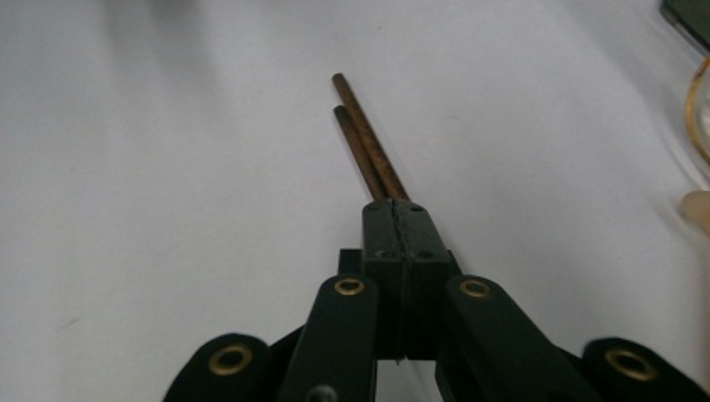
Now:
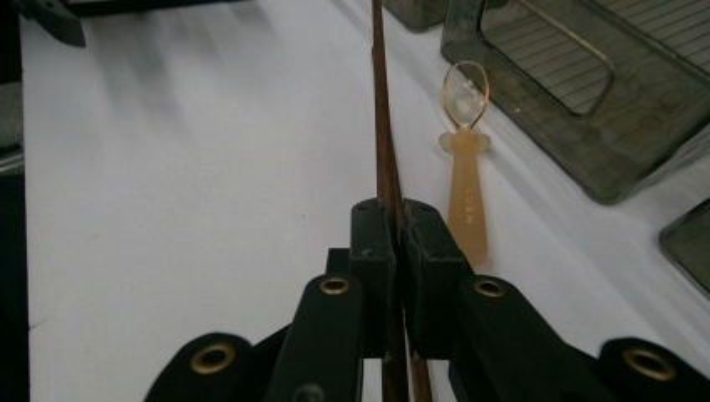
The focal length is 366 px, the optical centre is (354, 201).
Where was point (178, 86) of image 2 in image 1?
[205, 38]
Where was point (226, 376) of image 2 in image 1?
on the gripper
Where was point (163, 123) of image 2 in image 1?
[179, 106]
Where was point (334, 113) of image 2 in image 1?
[468, 115]
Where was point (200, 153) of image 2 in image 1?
[238, 172]
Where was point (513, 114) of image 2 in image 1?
out of view
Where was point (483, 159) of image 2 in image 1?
out of view
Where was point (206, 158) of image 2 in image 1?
[249, 183]
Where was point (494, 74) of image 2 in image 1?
out of view
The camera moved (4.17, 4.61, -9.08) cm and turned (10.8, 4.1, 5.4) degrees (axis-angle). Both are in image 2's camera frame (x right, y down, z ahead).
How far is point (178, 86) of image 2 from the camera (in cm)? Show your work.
Same point in image 1: (205, 38)
Lens distortion: small
Without the rotation = (205, 38) rotated by (-10.8, -4.1, -5.4) degrees = (172, 126)
Shift in y = 126 - 86 = 40 px
Pixels from centre = 126 - 201 = -75 px
Depth = (focal length * move down - pixels from centre * move ahead) / shift = (366 * 4.61 - (-75) * (-9.08)) / 40 = (1687.26 - 681) / 40 = 1006.26 / 40 = 25.2 cm
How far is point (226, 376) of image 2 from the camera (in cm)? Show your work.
Same point in image 1: it moves with the camera, so can't triangulate
Depth ~ 5.2 cm
